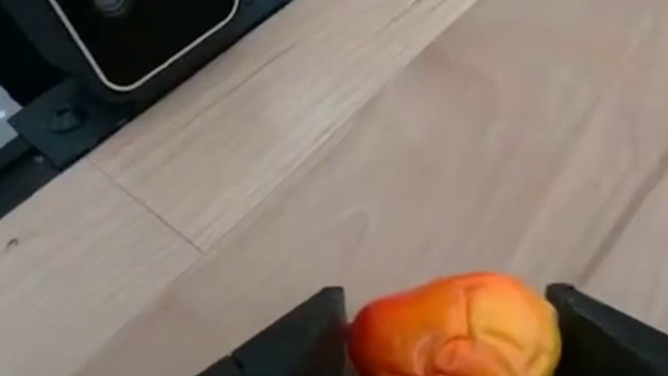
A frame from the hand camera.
1. Estimate how far from the lens the small orange fruit @ <457, 356> is. Use cm.
8.4 centimetres
2. I want to know how far the spot at pixel <96, 273> is from the camera. Use cm.
12.3 centimetres
3. In terms of distance to the camera, which is greater: the spot at pixel <525, 131> or the spot at pixel <304, 330>?
The spot at pixel <525, 131>
4. How far apart are the spot at pixel <368, 45> and the spot at pixel <96, 273> in real space, point to point? Use cm.
8.9 centimetres
5. Camera-to-spot at pixel <663, 92> range? Use cm.
13.3 centimetres
6. How long would a straight line from the spot at pixel <663, 92> to the small orange fruit @ <457, 356> be? Use cm.
9.6 centimetres
7. What's the distance to the spot at pixel <368, 45> from the camera position? Use cm.
15.3 centimetres
8. I'd like the distance from the camera to the spot at pixel <360, 38>. Use cm.
15.5 centimetres
